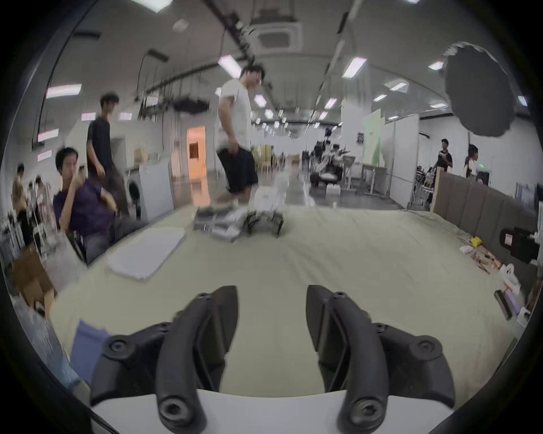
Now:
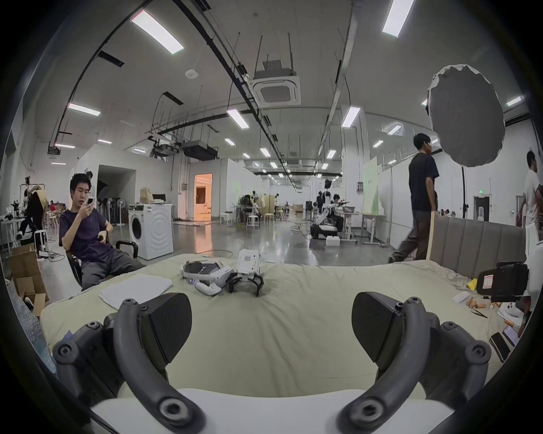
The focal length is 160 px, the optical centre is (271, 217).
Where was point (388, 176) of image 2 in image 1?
[390, 130]
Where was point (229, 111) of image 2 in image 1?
[221, 61]
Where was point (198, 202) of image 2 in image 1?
[191, 157]
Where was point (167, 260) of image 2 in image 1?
[172, 215]
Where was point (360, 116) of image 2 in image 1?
[364, 68]
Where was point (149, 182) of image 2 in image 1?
[140, 144]
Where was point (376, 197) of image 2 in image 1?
[377, 149]
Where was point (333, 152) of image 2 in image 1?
[333, 101]
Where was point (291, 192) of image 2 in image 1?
[287, 142]
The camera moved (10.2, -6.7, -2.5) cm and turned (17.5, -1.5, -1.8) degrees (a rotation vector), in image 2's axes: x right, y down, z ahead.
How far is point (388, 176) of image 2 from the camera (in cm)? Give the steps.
Match in image 1: (390, 130)
Lens distortion: too large to triangulate
Estimated depth ≈ 298.1 cm
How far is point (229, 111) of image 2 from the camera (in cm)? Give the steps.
Match in image 1: (221, 61)
Lens distortion: too large to triangulate
Estimated depth ≈ 363.2 cm
